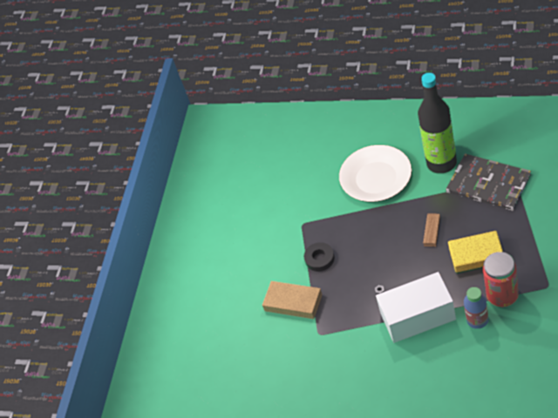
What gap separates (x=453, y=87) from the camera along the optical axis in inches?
152.59

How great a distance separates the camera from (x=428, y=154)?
2.757 m

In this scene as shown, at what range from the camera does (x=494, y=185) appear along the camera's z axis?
272.4 cm

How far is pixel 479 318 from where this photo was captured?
247.5cm

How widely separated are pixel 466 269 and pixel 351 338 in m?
0.306

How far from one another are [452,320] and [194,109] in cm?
99.8

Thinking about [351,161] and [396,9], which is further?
[396,9]

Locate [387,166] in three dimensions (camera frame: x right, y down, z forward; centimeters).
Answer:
(27.1, -10.6, 284.1)

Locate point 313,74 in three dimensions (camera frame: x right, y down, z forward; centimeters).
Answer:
(12.3, -48.1, 405.7)

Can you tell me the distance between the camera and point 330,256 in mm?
2689

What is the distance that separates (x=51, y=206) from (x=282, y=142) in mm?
1258

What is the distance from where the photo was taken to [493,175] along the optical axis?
274.3 cm

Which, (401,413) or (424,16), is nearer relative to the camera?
(401,413)

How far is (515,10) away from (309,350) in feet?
6.405

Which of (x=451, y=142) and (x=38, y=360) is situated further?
(x=38, y=360)

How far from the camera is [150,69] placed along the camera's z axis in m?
4.256

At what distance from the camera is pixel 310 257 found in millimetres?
2700
